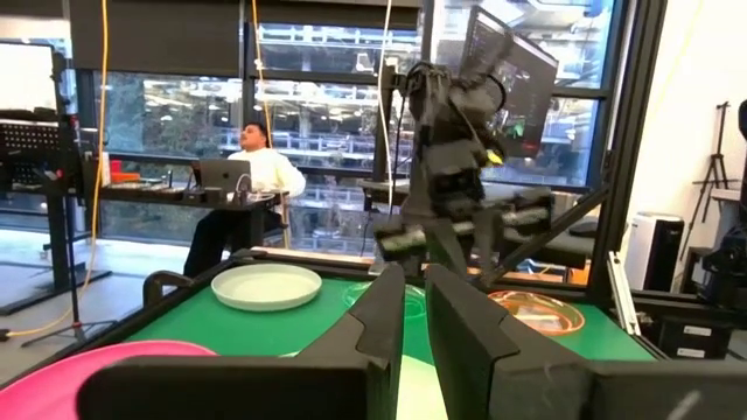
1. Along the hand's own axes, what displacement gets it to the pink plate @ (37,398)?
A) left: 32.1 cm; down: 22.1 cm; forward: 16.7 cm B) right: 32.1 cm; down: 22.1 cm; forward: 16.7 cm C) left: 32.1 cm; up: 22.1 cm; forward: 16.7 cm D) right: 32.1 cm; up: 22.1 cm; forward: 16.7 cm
A)
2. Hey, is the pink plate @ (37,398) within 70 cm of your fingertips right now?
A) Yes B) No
A)
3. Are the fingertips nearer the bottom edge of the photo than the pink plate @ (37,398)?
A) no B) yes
A)
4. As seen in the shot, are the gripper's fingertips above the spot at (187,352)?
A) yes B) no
A)
